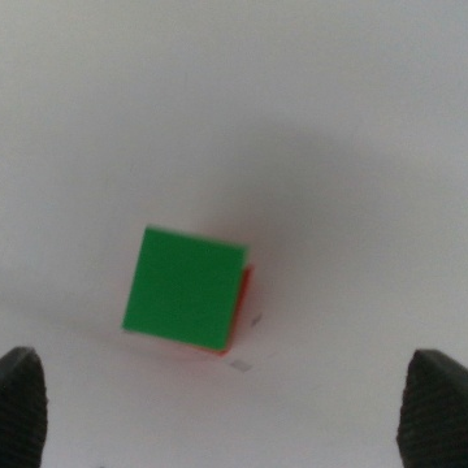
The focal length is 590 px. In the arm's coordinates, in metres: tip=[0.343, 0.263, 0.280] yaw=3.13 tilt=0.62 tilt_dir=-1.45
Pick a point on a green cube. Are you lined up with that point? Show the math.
Green cube: pixel (182, 286)
Spot straight below the gripper: (242, 396)
Gap right in the image ≈ -0.024 m
Gap up in the image ≈ 0.047 m
Image right, in the arm's axes = (cos(yaw), sin(yaw)) = (cos(3.13), sin(3.13)) = (-1.000, 0.012)
Image up, in the arm's axes = (-sin(yaw), cos(yaw)) = (-0.012, -1.000)
Move = gap right × image right + gap up × image up = -0.024 × (-1.000, 0.012) + 0.047 × (-0.012, -1.000) = (0.023, -0.047) m
New position = tip + move = (0.343, 0.263) + (0.023, -0.047) = (0.366, 0.216) m
Distance to move = √(0.023² + (-0.047)²) = 0.052 m
Lined up (within 0.02 m)? 0.052 ≥ 0.02, so no
